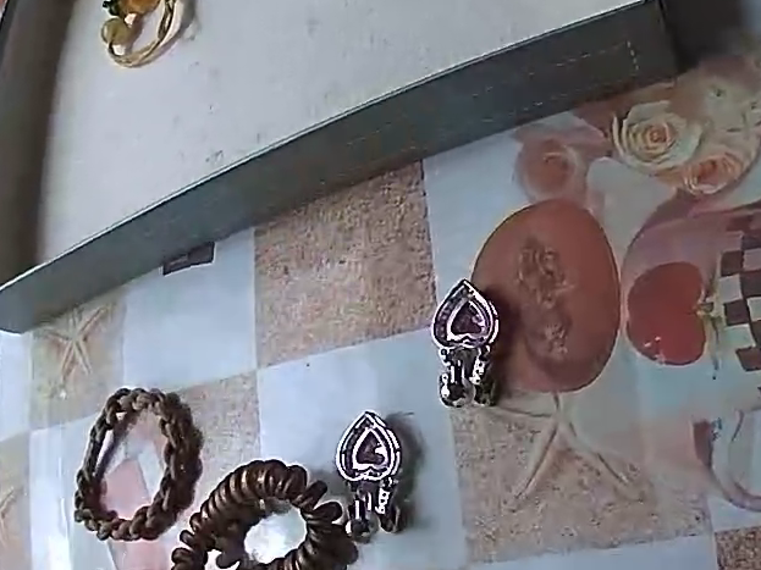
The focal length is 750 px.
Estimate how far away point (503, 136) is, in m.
0.212
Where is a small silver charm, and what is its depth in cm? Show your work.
Position in the image: (371, 452)
Endpoints: (365, 411), (377, 528)
Span in pixels = sqrt((377 - 365)^2 + (528 - 411)^2) = 118 px
True span: about 3.2 cm
Distance = focal length * true span / span in pixels = 750 * 3.2 / 118 = 20.3 cm
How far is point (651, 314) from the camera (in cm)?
18.6
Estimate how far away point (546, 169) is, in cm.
20.5
